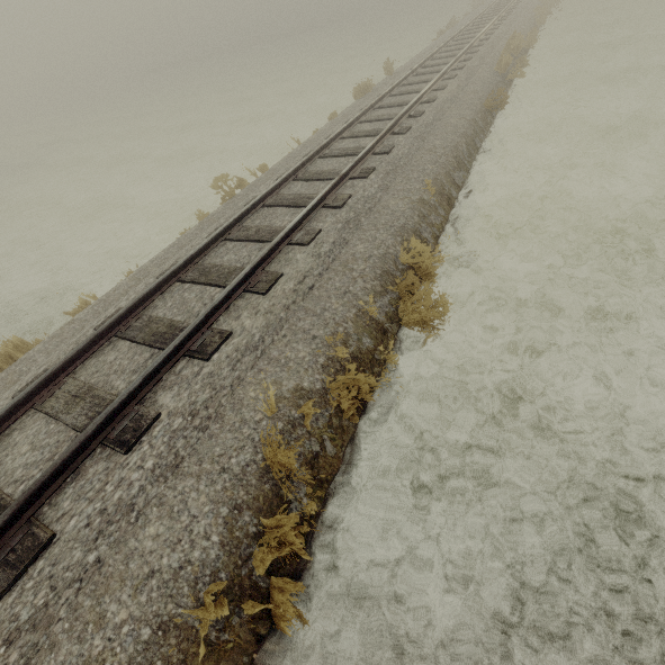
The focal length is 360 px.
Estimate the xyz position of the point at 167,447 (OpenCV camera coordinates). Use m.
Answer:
(-1.81, 1.26, 3.94)

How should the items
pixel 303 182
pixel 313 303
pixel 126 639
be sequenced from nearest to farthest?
pixel 126 639, pixel 313 303, pixel 303 182

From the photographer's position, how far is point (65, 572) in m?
3.18

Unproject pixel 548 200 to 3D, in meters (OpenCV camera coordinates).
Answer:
(4.92, -2.99, 8.23)

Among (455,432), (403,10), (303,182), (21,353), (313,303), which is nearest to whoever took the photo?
(455,432)

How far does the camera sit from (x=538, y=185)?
8.89 m

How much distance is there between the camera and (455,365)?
520cm

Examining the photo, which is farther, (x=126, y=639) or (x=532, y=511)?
(x=532, y=511)

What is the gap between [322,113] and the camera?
19.2 m

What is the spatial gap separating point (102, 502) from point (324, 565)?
90.1 inches

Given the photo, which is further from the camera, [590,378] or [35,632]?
[590,378]

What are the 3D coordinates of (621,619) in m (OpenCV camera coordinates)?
(2.34, 2.33, 2.90)

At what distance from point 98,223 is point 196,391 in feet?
38.9

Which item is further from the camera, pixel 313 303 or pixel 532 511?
pixel 313 303

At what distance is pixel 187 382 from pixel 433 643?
3.67 m

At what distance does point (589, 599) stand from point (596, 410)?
2.07 m

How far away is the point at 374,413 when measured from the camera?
182 inches

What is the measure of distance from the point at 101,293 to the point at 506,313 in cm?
911

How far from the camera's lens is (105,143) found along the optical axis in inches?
954

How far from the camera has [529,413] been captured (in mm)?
4409

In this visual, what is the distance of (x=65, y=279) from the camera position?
9924 millimetres

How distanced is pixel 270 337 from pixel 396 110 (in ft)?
33.4
